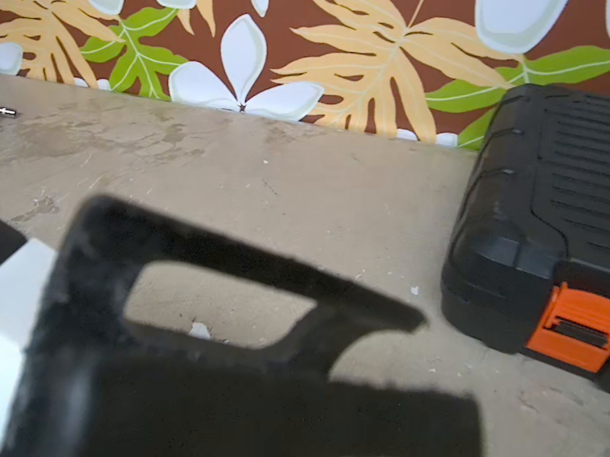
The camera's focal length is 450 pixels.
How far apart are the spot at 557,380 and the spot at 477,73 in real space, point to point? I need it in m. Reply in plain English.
Straight-line distance, the spot at 557,380 to the spot at 477,73: 0.331 meters.
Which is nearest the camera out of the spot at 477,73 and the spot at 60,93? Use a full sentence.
In the comparison between the spot at 477,73 and the spot at 60,93, the closer to the camera is the spot at 477,73.
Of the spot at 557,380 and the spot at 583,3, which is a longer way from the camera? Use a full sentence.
Of the spot at 557,380 and the spot at 583,3, the camera is farther from the spot at 583,3.
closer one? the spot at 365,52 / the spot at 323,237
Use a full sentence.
Of the spot at 365,52 and the spot at 323,237, nearest the camera position is the spot at 323,237.
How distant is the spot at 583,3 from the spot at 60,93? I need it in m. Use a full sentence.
The Euclidean distance from the spot at 60,93 to the spot at 583,3 measures 0.630 meters.
